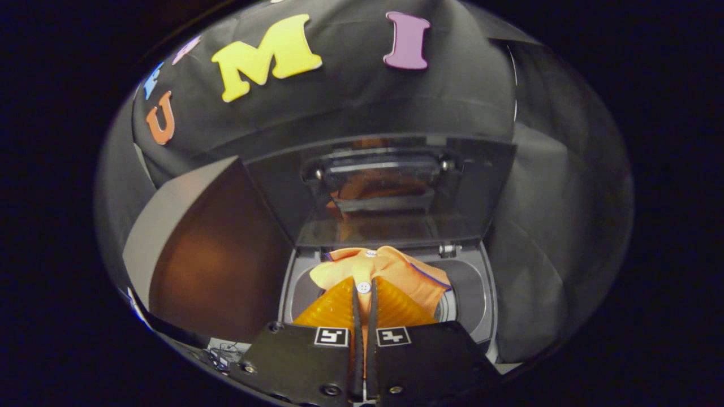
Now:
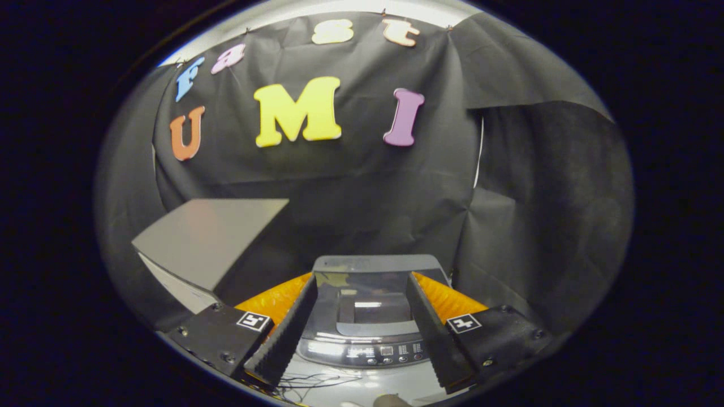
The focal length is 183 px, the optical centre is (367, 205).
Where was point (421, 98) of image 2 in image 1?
[425, 22]
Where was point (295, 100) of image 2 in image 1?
[257, 46]
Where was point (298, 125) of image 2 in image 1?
[265, 67]
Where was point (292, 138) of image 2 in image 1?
[261, 81]
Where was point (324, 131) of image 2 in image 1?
[299, 64]
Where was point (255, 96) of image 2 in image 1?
[213, 59]
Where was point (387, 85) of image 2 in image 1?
[375, 11]
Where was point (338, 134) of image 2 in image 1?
[318, 64]
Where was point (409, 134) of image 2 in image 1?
[419, 57]
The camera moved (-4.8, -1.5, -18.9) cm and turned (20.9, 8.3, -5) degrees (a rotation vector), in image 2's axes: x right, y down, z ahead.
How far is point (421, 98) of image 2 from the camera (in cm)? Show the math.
Match in image 1: (425, 22)
Lens distortion: too large to triangulate
Depth ≈ 62.2 cm
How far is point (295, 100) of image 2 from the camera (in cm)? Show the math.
Match in image 1: (257, 46)
Lens distortion: too large to triangulate
Depth ≈ 56.2 cm
